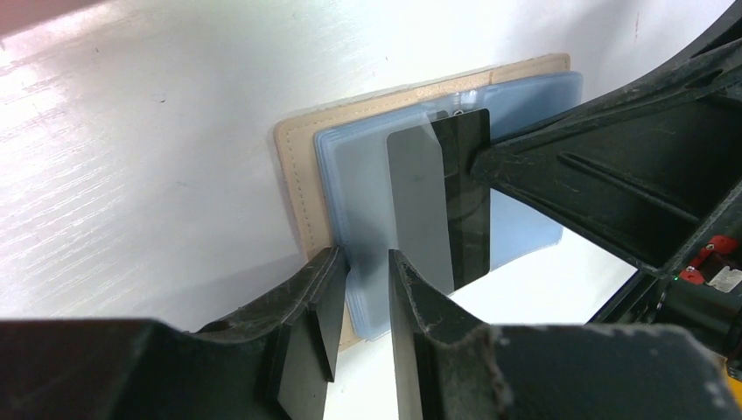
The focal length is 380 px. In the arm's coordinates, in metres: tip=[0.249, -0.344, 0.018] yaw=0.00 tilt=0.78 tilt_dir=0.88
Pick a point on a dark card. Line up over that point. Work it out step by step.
Dark card: pixel (464, 192)
Going straight down, the gripper lands at: (356, 250)
Error right in the image: about 0.054 m
Error up in the image: about 0.017 m
Image right, in the arm's axes = (cos(yaw), sin(yaw)) = (cos(0.00), sin(0.00)) = (1.000, 0.000)
Image up, in the arm's axes = (-sin(yaw), cos(yaw)) = (0.000, 1.000)
Move = error right * image right + error up * image up = 0.054 * (1.000, 0.000) + 0.017 * (0.000, 1.000) = (0.054, 0.017) m
Goal = tip + move = (0.249, -0.344) + (0.054, 0.017) = (0.303, -0.327) m
Length of the move = sqrt(0.054^2 + 0.017^2) = 0.057 m
Already lined up (within 0.02 m)? 0.057 >= 0.02, so no
